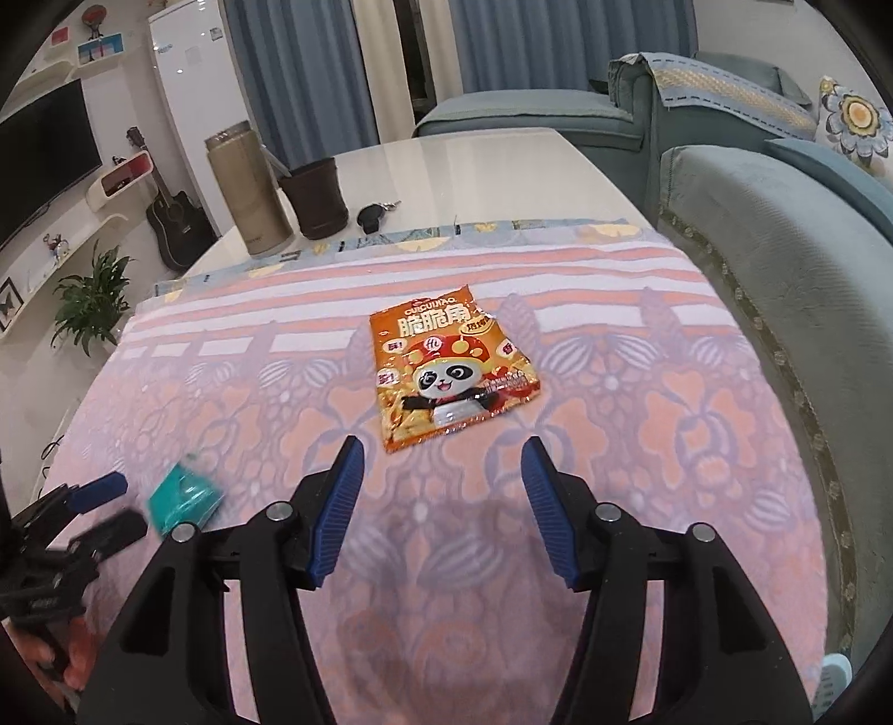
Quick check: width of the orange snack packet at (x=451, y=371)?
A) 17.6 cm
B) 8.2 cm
B) 8.2 cm
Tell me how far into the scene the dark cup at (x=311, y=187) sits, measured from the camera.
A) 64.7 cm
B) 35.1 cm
B) 35.1 cm
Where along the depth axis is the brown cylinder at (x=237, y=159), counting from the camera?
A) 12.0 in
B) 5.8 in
A) 12.0 in
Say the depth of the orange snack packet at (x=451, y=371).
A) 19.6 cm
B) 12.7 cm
A) 19.6 cm
